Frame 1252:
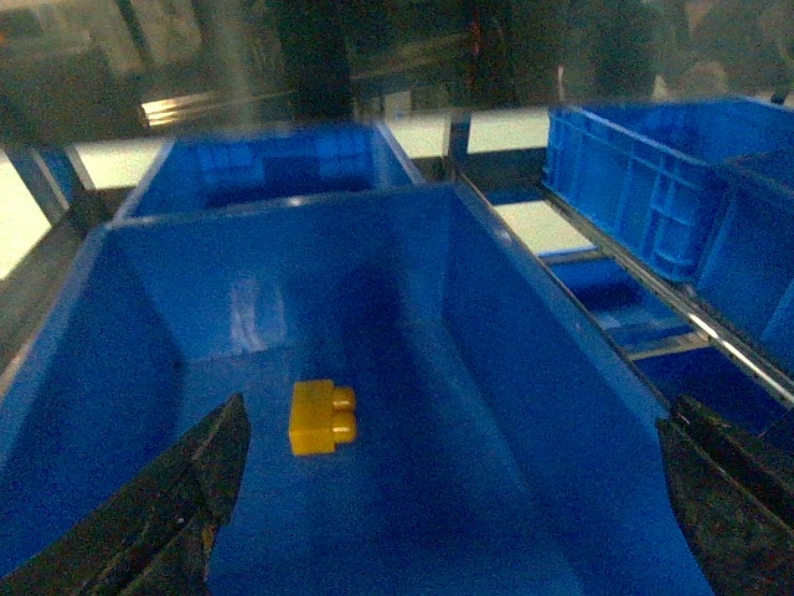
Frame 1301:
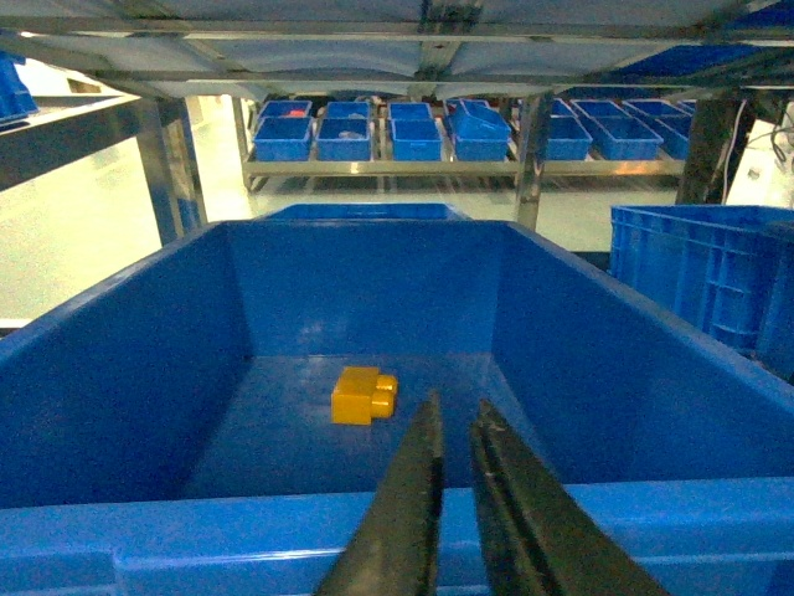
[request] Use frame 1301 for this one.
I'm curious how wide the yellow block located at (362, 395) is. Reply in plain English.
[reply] Something like 2.5 inches.
